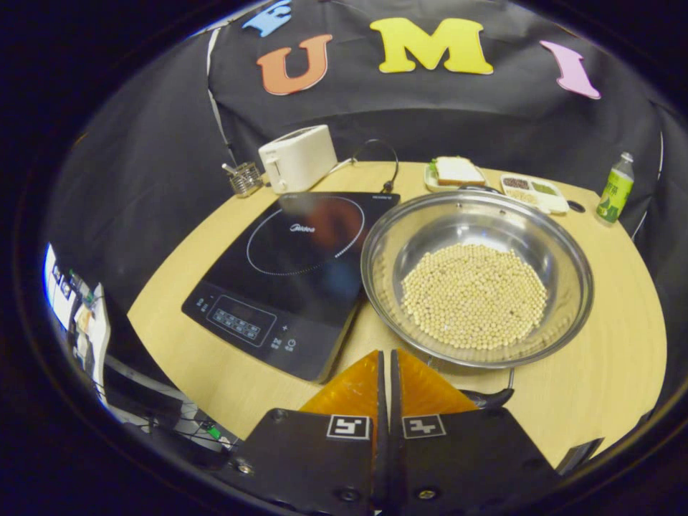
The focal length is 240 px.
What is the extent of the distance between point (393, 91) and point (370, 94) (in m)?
0.075

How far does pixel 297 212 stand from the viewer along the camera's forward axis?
401 mm

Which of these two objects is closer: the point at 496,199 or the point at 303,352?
the point at 303,352

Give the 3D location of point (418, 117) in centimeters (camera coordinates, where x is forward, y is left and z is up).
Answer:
(57.4, -20.9, 50.6)

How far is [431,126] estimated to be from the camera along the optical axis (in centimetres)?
58.0

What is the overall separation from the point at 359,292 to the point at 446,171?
1.318 ft

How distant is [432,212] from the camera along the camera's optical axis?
1.045 ft

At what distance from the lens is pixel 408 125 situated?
23.78 inches

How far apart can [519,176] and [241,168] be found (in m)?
0.799

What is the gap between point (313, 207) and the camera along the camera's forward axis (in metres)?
0.403

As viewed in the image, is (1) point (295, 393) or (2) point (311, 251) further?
(2) point (311, 251)

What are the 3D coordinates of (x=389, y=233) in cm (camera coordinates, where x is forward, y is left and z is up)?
(29.8, -5.9, 3.7)

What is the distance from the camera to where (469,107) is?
0.478 meters

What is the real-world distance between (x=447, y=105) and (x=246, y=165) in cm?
65.3

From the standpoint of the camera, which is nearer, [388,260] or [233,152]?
[388,260]

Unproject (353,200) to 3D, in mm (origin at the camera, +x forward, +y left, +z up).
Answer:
(397, -15, 116)

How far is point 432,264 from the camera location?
0.973 feet

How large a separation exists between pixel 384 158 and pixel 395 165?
111 mm

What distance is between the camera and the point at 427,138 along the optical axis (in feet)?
2.025

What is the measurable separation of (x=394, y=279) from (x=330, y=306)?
0.092 meters

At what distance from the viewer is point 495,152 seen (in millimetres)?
550

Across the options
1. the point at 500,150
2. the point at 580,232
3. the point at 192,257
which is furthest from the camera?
the point at 500,150

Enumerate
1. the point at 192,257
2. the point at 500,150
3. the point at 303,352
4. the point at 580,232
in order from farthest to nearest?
1. the point at 500,150
2. the point at 192,257
3. the point at 580,232
4. the point at 303,352
